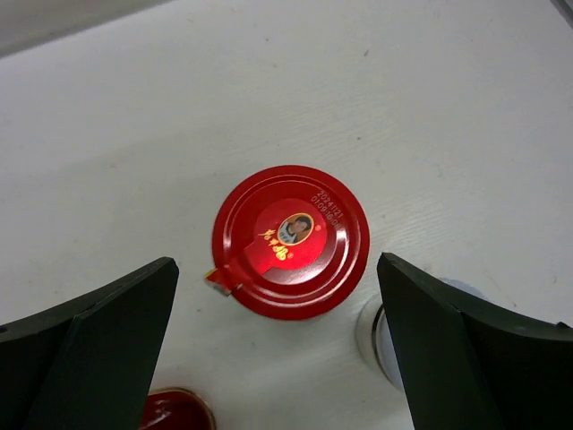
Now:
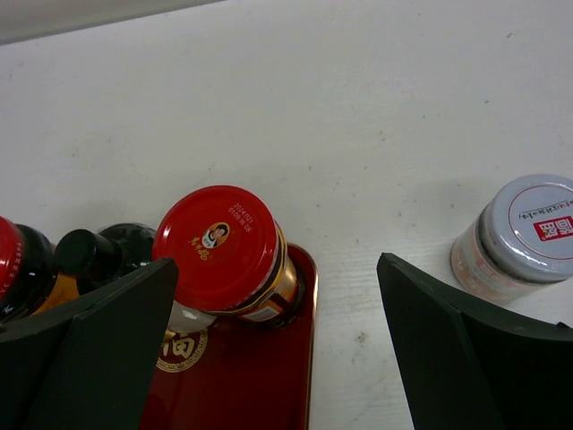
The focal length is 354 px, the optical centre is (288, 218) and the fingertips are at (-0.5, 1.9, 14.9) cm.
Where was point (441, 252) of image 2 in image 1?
[345, 329]
